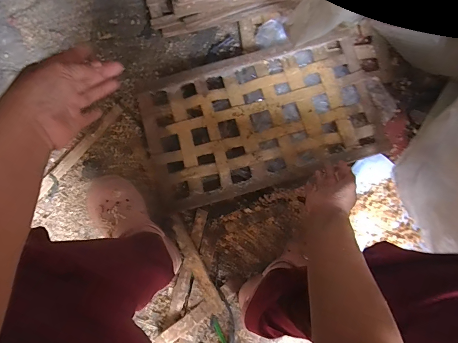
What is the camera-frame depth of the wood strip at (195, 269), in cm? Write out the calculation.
Opposite edges: (171, 217), (220, 313)
True span across the line of sight: about 24.1 cm
Span in the image = sqrt((220 - 171)^2 + (313 - 217)^2) = 108 px
Focal length: about 310 px
Depth = focal length * true span / span in the image = 310 * 24.1 / 108 = 69.2 cm
